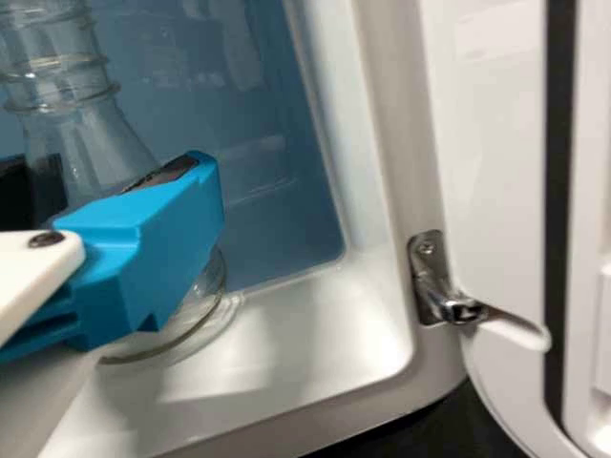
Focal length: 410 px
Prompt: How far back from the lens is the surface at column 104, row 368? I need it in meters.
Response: About 0.179 m.

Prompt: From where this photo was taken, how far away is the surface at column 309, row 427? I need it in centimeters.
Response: About 14.9 cm.

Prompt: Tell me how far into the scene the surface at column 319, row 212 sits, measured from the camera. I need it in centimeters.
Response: About 21.6 cm.

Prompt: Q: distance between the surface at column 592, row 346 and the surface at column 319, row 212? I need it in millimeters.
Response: About 141 mm.

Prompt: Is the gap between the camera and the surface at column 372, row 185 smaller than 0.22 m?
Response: Yes.

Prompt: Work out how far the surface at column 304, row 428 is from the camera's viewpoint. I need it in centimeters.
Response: About 14.8 cm.

